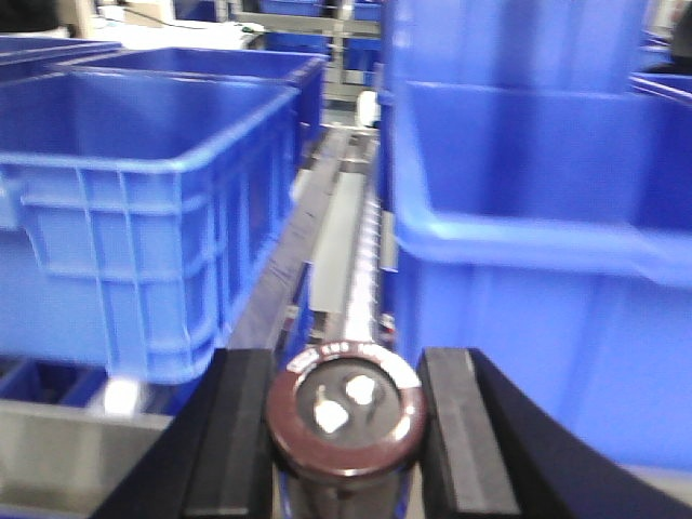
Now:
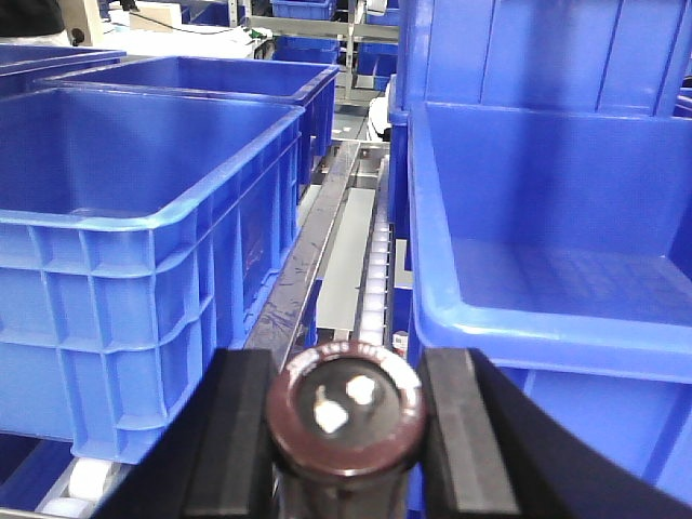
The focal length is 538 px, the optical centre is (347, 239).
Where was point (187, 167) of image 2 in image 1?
[189, 145]
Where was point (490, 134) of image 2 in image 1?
[468, 113]
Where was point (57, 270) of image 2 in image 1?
[99, 208]
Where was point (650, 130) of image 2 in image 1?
[609, 106]
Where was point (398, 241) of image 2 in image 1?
[386, 214]
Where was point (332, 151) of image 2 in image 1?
[323, 138]
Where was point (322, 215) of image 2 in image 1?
[317, 190]
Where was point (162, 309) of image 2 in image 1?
[186, 245]
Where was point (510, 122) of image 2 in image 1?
[486, 101]
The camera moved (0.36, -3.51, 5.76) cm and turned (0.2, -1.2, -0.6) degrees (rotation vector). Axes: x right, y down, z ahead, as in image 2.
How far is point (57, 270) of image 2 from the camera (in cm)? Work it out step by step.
Match in image 1: (99, 208)
Lens distortion: small
With the camera's turn undone = (99, 208) rotated by (-0.2, 1.2, 0.6) degrees = (113, 208)
Parallax in y = 208 − 270 = -62 px
Pixels from centre = 208 − 239 = -31 px
Depth = (focal length × move down − pixels from centre × move ahead) / parallax = (538 × (-3.51) − (-31) × 5.76) / (-62) = (-1888.38 − (-178.56)) / (-62) = -1709.82 / (-62) = 27.6 cm
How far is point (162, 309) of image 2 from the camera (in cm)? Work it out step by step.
Match in image 1: (186, 245)
Lens distortion: small
With the camera's turn undone = (186, 245) rotated by (-0.2, 1.2, 0.6) degrees = (198, 245)
Parallax in y = 245 − 309 = -64 px
Pixels from centre = 245 − 239 = 6 px
Depth = (focal length × move down − pixels from centre × move ahead) / parallax = (538 × (-3.51) − 6 × 5.76) / (-64) = (-1888.38 − 34.56) / (-64) = -1922.94 / (-64) = 30.0 cm
